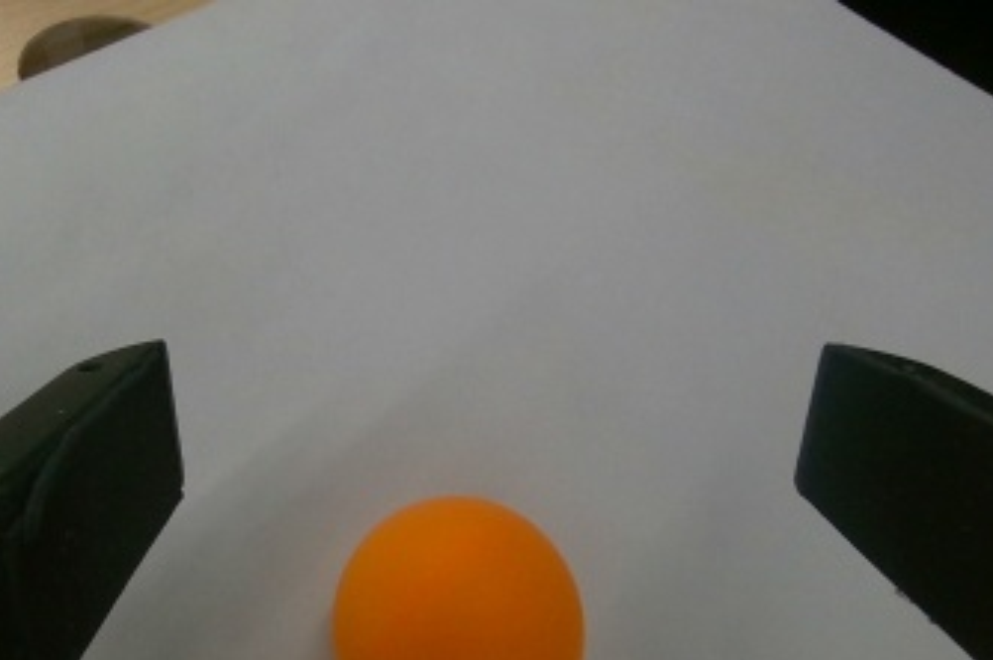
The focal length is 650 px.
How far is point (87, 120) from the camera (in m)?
0.167
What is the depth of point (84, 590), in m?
0.071
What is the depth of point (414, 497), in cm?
13.4
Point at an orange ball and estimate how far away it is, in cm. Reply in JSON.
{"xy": [456, 616], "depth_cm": 9.2}
